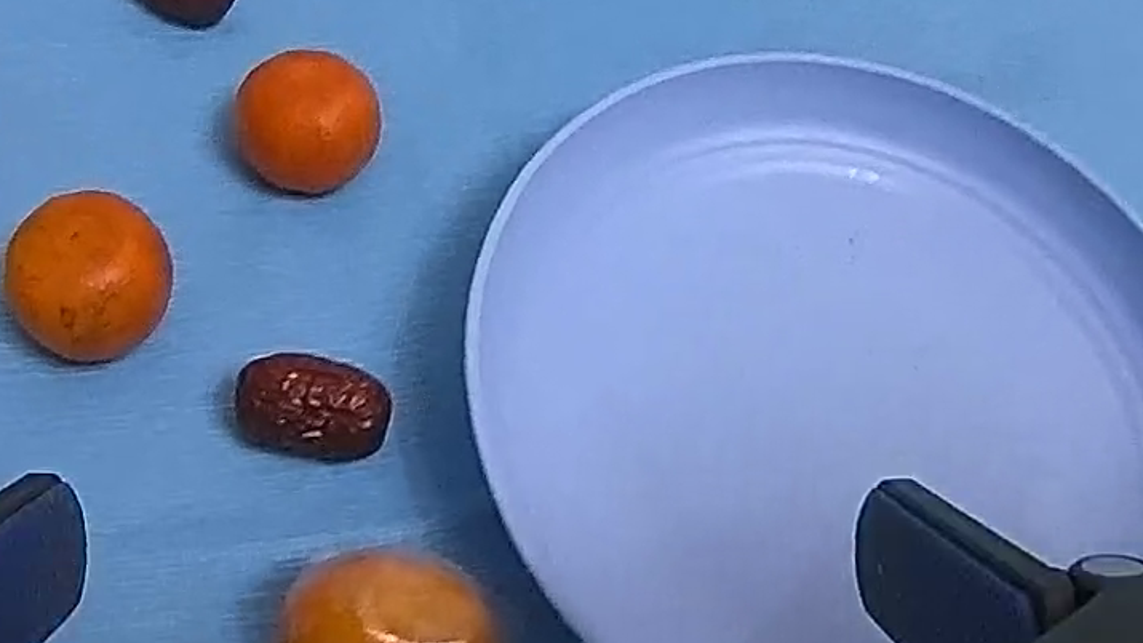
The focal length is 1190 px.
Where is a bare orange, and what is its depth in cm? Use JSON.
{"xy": [87, 277], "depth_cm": 27.6}
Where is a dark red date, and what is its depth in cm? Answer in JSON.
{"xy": [315, 405], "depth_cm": 27.8}
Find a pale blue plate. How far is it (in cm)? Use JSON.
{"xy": [1123, 253], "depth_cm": 32.8}
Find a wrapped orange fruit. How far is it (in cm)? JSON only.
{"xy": [390, 640], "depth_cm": 23.6}
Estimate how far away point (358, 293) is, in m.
0.32
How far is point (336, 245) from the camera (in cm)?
32.7
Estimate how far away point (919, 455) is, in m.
0.31
